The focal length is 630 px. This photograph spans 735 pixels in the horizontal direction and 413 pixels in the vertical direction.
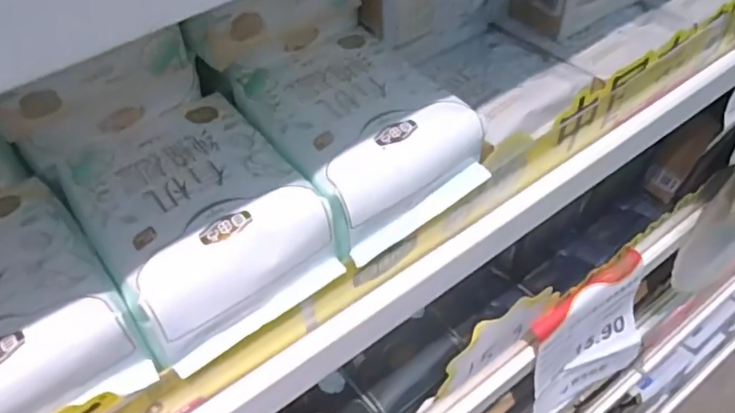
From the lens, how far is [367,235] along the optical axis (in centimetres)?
30.9

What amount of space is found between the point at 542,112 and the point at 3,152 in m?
0.283

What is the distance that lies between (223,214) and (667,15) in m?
0.340

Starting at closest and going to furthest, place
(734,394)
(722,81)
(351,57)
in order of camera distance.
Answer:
(351,57)
(722,81)
(734,394)

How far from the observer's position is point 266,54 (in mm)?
345

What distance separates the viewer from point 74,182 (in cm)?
29.8

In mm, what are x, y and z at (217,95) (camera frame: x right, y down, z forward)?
(-83, -61, 345)

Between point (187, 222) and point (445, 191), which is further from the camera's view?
point (445, 191)

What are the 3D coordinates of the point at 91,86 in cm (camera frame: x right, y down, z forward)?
(-12.5, -5.5, 28.4)

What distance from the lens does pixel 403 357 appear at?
0.513 metres

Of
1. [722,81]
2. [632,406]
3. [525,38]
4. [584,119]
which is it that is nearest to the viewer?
[584,119]

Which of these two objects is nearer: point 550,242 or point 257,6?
point 257,6

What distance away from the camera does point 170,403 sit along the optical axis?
11.41 inches

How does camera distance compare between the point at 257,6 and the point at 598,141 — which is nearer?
the point at 257,6

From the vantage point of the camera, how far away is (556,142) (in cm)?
37.6

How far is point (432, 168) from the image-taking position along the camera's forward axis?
313mm

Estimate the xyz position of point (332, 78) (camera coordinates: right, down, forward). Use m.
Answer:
(-0.018, -0.068, 0.332)

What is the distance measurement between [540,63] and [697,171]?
30.3 cm

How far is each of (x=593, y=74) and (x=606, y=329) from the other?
34.8 cm

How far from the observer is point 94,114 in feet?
0.969

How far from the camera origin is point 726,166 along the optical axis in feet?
1.969

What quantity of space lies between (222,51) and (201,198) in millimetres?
80

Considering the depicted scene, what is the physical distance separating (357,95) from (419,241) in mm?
87
